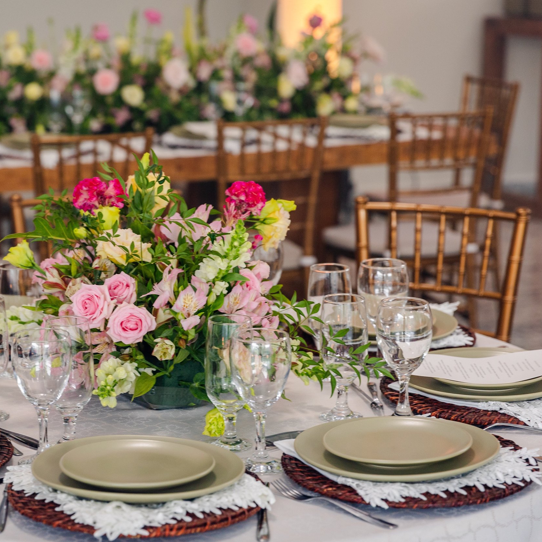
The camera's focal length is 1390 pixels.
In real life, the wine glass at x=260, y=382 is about 0.6 feet long.
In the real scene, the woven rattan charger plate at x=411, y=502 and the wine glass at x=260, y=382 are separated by 0.8 feet, point to point.
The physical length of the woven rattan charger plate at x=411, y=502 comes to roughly 1.0 feet.
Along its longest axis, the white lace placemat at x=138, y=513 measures 1.1 feet.
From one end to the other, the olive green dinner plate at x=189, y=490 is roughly 0.9 feet.
